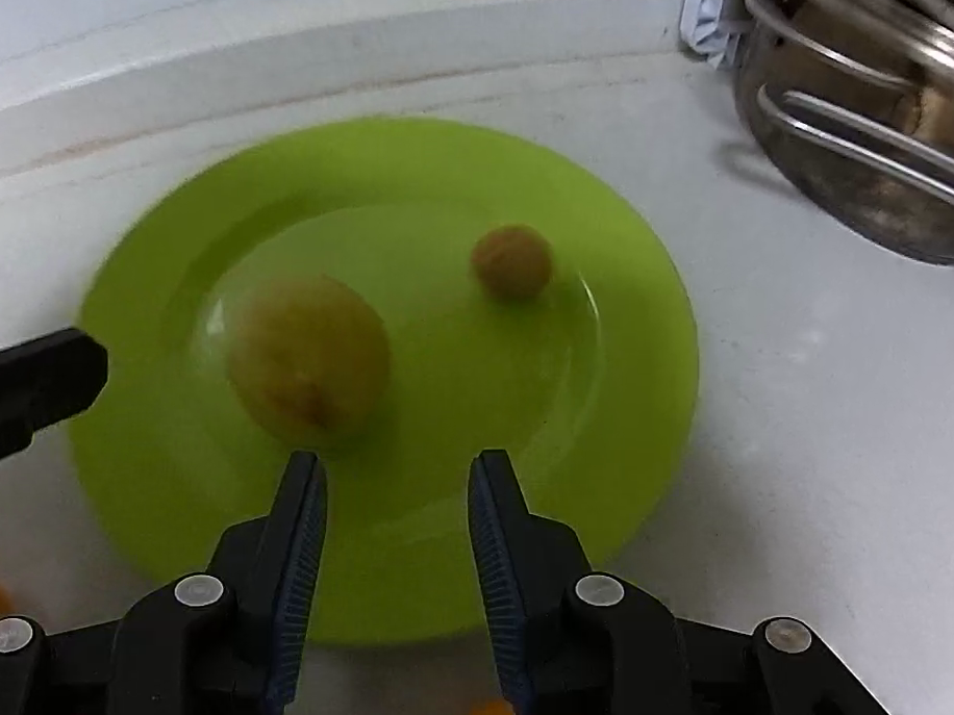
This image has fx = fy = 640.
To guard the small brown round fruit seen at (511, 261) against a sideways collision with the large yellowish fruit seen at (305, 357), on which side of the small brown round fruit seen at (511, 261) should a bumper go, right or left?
left
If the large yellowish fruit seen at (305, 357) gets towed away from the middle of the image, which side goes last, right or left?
right
